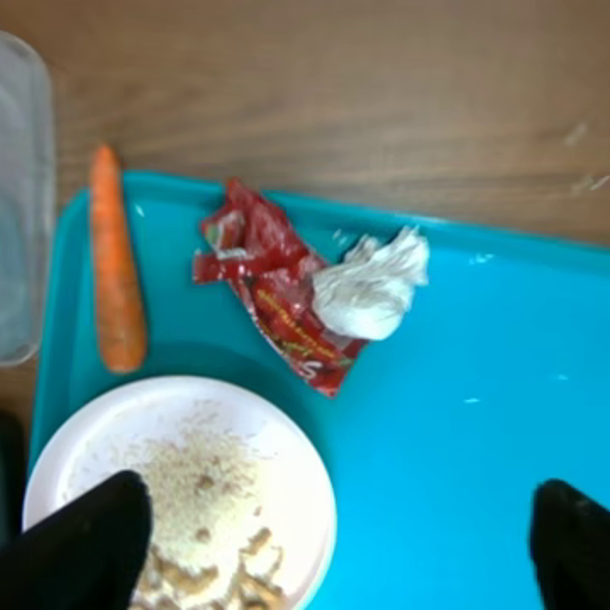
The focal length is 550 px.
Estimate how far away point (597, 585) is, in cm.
7.5
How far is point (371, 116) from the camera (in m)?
0.348
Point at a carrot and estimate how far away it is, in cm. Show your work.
Pixel: (121, 307)
Edge pixels: (108, 146), (125, 372)
Apparent span = √((125 − 108)² + (372 − 146)²) = 227 px
True span ≈ 12.9 cm
Distance from the camera = focal length × true span ÷ apparent span = 550 × 12.9 ÷ 227 = 31.3 cm
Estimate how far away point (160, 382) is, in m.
0.323
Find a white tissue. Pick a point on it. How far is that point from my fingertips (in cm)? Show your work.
Where the fingertips would meet: pixel (337, 502), depth ≈ 9.5 cm
White tissue: pixel (365, 288), depth ≈ 32.2 cm
Forward = object depth − fingertip depth = 32.2 − 9.5 = 22.7 cm
Right of the fingertips ≈ 1.4 cm
Down from the fingertips ≈ -4.4 cm
Straight-line distance = √(forward² + right² + down²) = √(22.7² + 1.4² + (-4.4)²) = 23.2 cm
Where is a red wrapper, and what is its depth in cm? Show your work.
Pixel: (263, 260)
Edge pixels: (207, 218), (358, 353)
Apparent span = √((358 − 207)² + (353 − 218)²) = 203 px
True span ≈ 11.9 cm
Distance from the camera = focal length × true span ÷ apparent span = 550 × 11.9 ÷ 203 = 32.2 cm
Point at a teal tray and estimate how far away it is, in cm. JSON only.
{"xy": [527, 383], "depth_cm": 37.2}
